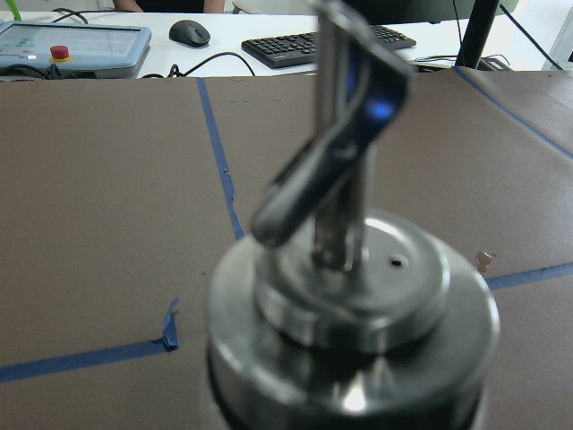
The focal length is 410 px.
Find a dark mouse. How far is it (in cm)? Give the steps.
Pixel: (185, 31)
Edge pixels: (172, 26), (209, 40)
Size in the image = √((209 - 172)² + (40 - 26)²) = 40 px
Actual size ≈ 9.4 cm
Depth = focal length · actual size / size in the image = 410 · 9.4 / 40 = 96.3 cm
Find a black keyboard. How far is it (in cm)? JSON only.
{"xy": [283, 51], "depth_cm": 91.2}
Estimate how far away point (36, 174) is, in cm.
36.6
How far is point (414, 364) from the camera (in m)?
0.118
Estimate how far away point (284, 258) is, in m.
0.137
